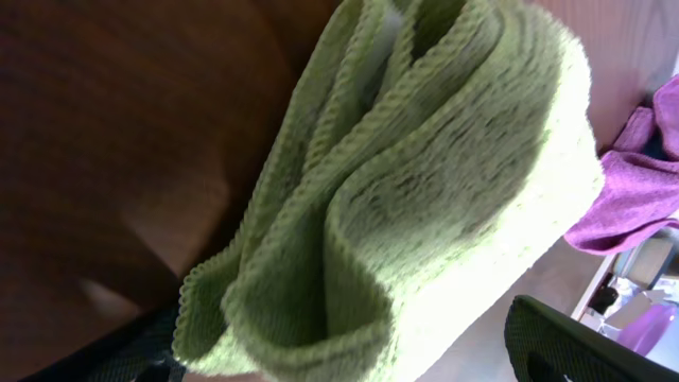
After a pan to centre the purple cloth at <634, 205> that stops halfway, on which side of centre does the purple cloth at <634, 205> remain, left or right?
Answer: right
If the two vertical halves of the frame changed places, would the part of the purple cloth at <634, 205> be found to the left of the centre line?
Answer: yes
